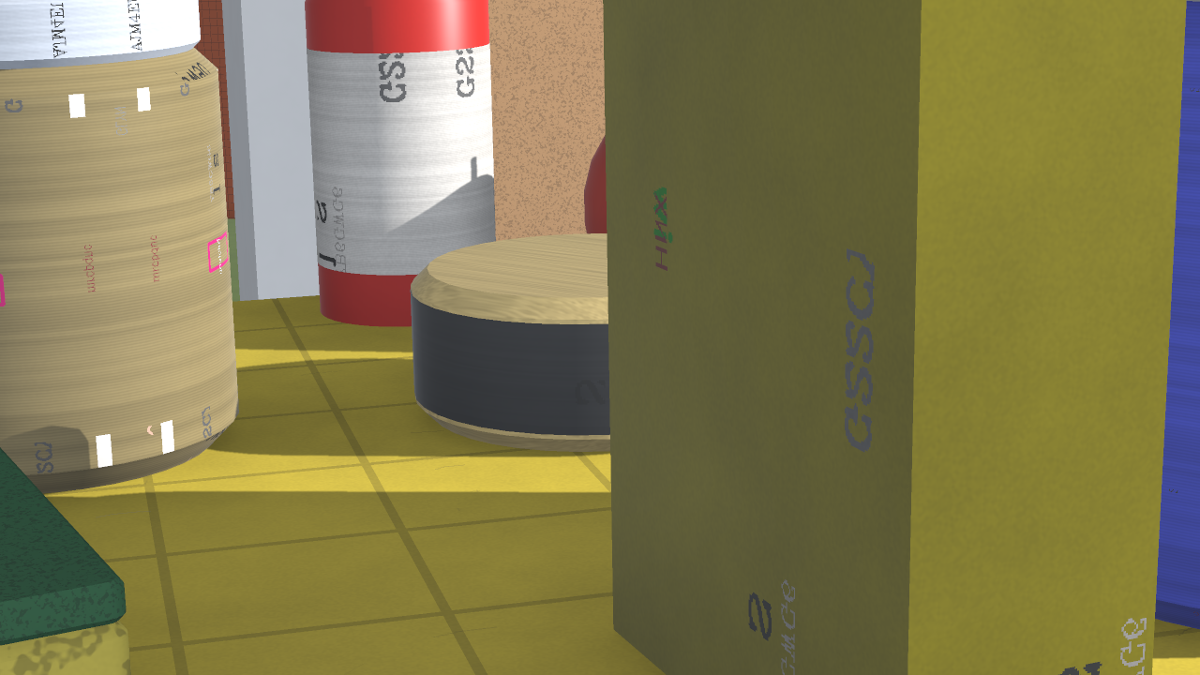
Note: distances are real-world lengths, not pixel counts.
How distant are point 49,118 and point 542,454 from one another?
12.7 centimetres

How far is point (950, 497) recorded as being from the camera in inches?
9.52

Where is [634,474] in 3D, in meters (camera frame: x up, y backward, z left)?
(-0.022, -0.319, -0.006)

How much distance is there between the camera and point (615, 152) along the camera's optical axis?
1.025 ft

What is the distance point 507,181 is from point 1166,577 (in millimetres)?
1506

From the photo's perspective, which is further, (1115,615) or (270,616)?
(270,616)

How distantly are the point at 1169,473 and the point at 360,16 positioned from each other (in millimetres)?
292

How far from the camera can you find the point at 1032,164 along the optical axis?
0.236 m

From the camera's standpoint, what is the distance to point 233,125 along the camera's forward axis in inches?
104.40

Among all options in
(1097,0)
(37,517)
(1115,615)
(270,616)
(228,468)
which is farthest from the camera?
(228,468)

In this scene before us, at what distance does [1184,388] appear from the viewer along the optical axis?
0.320m

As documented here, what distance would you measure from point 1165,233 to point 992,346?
2.8 centimetres

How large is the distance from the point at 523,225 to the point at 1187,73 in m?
1.526

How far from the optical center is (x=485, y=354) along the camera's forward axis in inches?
17.20

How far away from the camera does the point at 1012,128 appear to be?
0.768 feet

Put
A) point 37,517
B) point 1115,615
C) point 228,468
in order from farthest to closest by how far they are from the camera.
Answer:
1. point 228,468
2. point 37,517
3. point 1115,615

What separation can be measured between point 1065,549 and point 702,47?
3.39 inches

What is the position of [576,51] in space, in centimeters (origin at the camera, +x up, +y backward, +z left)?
(26.1, -180.2, 2.2)

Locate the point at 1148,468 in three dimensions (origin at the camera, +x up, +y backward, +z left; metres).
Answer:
(-0.017, -0.253, -0.070)

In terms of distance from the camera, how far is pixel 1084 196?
240mm

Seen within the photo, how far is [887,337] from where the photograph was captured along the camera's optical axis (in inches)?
9.48

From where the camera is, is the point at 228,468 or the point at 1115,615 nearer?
the point at 1115,615

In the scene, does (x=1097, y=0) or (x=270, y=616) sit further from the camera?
(x=270, y=616)
